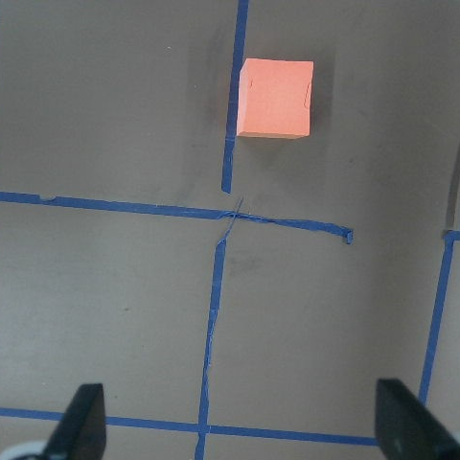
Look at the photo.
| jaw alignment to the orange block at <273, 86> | 46 mm right and 158 mm up. |
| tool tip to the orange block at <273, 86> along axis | 241 mm. |
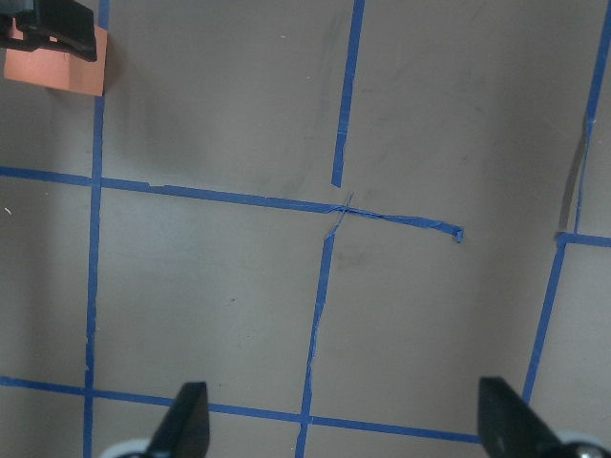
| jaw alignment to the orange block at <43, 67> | 240 mm left and 174 mm up. |
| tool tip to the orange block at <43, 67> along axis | 234 mm. |
